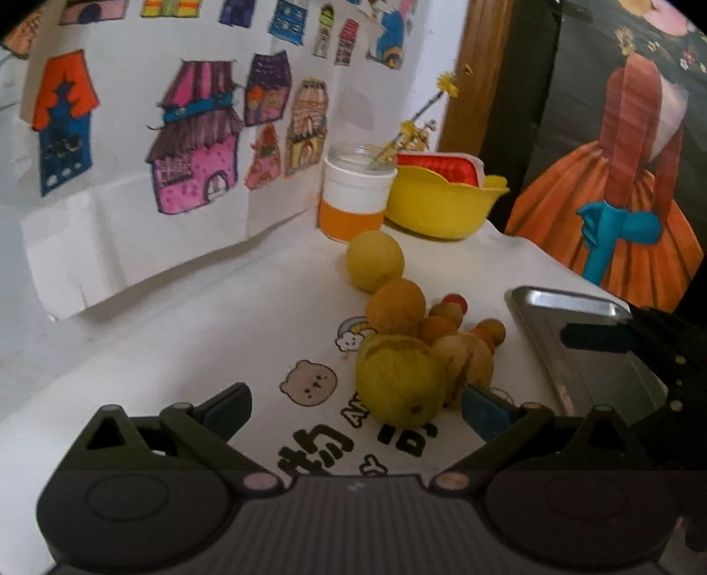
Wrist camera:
From the image, the width of the yellow-green fruit is estimated at 5.1 cm.
The yellow-green fruit appears at a camera distance of 16.4 cm.
